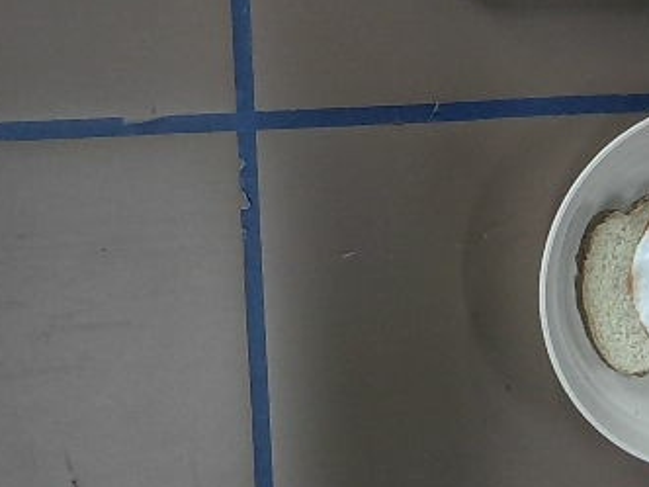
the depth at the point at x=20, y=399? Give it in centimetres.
49.2

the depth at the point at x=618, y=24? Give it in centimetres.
47.9

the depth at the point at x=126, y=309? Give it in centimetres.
48.8

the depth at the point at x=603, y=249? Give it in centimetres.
47.4

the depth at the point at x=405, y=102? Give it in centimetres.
48.0

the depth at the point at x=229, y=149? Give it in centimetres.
48.0

